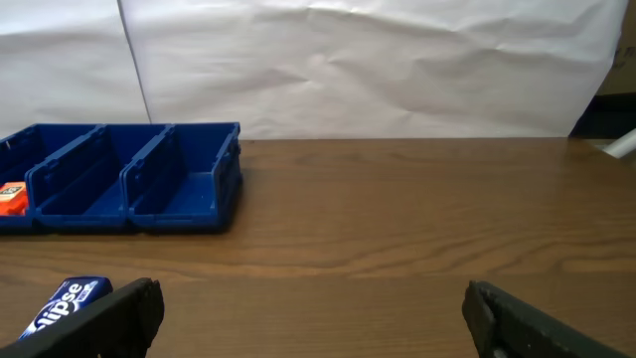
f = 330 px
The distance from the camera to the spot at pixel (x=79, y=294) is 27 centimeters.
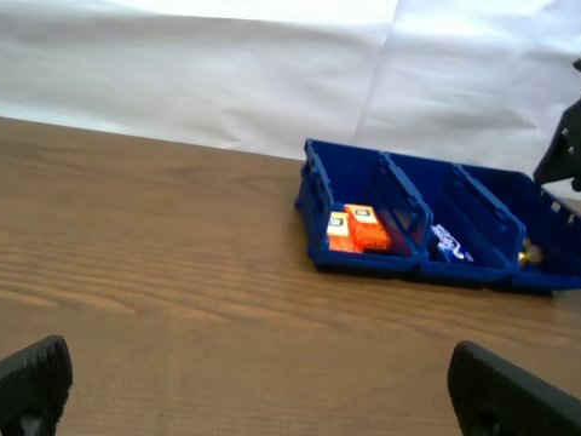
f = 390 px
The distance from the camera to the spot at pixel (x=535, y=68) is 59 centimeters.
